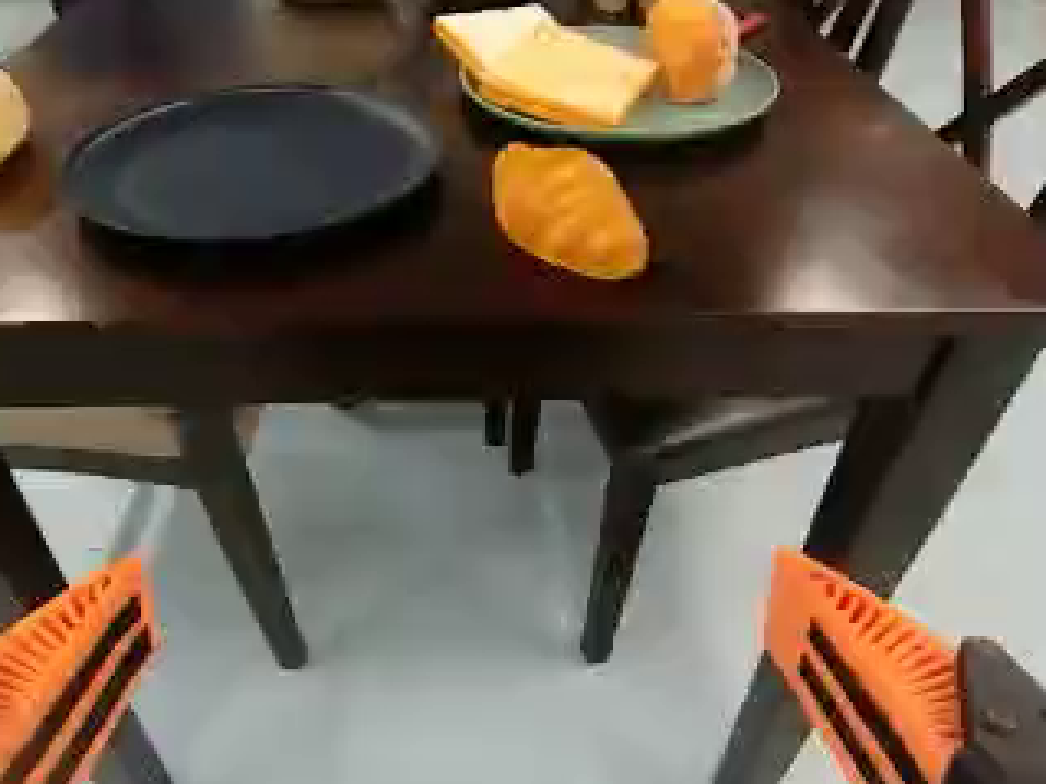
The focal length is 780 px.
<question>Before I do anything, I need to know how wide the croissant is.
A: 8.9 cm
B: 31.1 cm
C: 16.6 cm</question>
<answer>A: 8.9 cm</answer>
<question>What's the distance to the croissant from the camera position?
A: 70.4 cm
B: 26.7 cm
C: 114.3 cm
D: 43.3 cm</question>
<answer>D: 43.3 cm</answer>
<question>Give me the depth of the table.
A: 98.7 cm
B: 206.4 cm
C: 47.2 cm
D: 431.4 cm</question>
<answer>C: 47.2 cm</answer>
